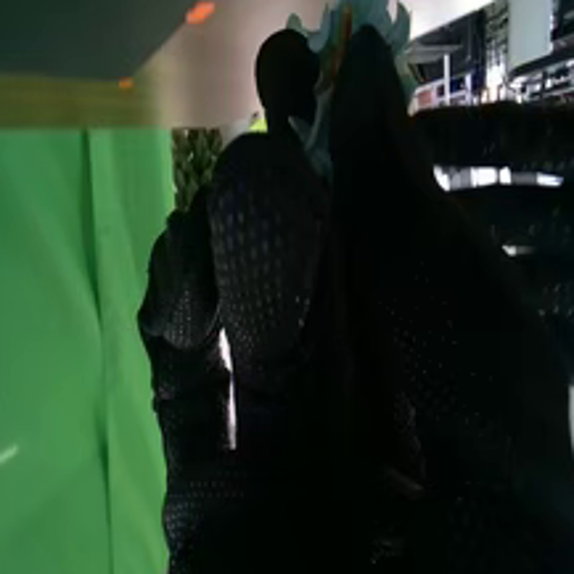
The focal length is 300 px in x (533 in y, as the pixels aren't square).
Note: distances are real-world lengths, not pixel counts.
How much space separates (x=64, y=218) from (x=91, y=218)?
84mm

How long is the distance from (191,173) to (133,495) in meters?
1.48

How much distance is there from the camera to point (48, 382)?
99.3 centimetres

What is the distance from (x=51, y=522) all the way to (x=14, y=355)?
341 mm

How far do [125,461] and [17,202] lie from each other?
0.63 meters

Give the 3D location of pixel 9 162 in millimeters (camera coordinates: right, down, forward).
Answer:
(-808, -203, 874)

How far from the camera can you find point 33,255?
3.090 feet

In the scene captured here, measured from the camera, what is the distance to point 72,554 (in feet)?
3.44

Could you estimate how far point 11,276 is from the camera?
0.90 metres

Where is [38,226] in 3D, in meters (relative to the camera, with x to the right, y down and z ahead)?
(-0.788, -0.109, 0.950)

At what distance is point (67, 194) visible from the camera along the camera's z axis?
1.02 m

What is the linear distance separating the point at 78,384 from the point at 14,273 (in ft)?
0.93

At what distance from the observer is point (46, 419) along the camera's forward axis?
98.8 cm

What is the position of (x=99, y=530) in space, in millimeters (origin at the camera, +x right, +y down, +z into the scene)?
(-701, 511, 1116)

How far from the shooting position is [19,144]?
0.89 m

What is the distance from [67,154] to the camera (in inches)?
39.69

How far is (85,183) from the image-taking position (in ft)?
3.50

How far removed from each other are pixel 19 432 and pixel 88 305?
28.8cm
